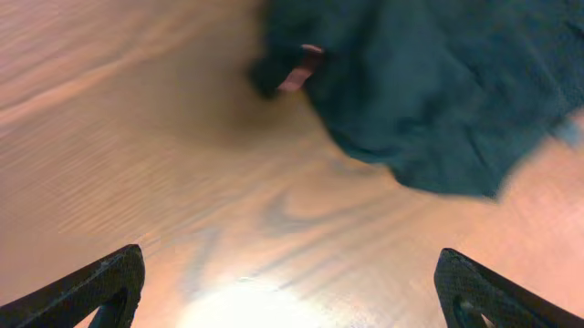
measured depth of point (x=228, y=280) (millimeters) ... 261
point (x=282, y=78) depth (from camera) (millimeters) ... 281
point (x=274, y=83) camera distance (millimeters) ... 286
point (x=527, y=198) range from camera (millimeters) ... 282
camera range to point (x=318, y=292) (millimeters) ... 262
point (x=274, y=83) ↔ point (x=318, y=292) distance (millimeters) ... 198
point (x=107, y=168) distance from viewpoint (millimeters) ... 271
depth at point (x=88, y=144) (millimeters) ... 273
